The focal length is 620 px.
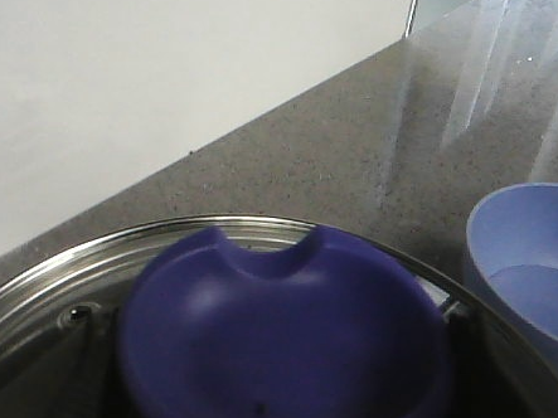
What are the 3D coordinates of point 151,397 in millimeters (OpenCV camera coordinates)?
(-19, 29, 97)

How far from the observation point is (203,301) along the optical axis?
0.113m

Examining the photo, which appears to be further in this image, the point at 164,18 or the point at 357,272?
the point at 164,18

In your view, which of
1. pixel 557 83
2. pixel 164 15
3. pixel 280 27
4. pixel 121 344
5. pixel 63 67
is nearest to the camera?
pixel 121 344

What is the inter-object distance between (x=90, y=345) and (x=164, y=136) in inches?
15.38

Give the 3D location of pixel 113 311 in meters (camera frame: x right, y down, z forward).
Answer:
(-0.028, 0.018, 0.109)

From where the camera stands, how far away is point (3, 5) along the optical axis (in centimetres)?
32.7

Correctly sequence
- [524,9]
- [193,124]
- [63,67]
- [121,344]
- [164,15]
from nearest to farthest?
[121,344] → [63,67] → [164,15] → [193,124] → [524,9]

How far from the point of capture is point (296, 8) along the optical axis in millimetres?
539

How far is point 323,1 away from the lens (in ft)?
1.859

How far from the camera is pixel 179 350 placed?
107mm

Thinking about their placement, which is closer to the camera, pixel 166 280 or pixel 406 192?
pixel 166 280

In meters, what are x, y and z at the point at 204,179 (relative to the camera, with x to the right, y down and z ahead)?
(-0.058, -0.023, 0.486)

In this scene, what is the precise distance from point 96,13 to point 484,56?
1.633 feet

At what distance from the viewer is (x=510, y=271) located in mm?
408

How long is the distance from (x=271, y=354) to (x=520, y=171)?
0.485 m

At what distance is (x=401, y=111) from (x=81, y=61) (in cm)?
32.7

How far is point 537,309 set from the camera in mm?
398

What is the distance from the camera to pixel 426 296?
115mm

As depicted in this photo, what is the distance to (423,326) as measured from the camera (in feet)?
0.362

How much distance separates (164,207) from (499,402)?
1.262ft

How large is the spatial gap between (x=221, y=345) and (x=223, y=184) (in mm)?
379

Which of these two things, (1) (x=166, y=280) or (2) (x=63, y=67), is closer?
(1) (x=166, y=280)
